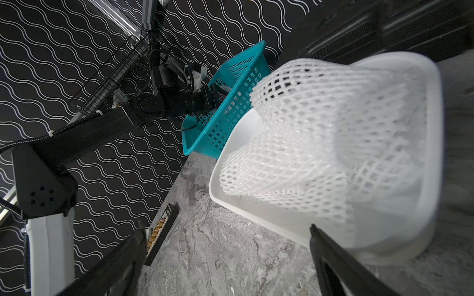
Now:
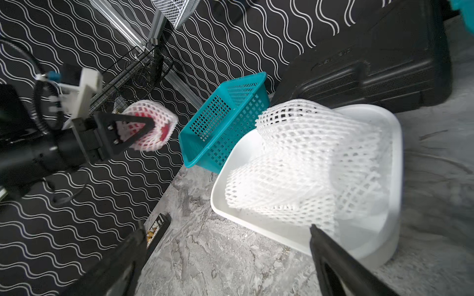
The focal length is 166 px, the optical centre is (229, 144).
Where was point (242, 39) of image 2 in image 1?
[239, 9]
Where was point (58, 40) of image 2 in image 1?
[54, 38]
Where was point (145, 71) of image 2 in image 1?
[143, 61]
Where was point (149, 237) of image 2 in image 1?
[159, 227]
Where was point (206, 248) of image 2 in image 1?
[210, 237]
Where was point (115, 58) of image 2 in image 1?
[112, 50]
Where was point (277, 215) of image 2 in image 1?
[279, 201]
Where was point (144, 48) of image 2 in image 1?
[139, 36]
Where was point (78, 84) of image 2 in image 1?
moved
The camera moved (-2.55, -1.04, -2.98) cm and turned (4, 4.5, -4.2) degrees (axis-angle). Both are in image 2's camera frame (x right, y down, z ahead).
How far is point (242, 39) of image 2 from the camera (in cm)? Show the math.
In image 1: (239, 9)
Lens distortion: small, but non-square pixels can throw off triangulation
Estimated depth ≈ 49.2 cm
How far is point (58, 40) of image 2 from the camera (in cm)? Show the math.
In image 1: (54, 38)
Lens distortion: small, but non-square pixels can throw off triangulation
Estimated depth ≈ 56.7 cm
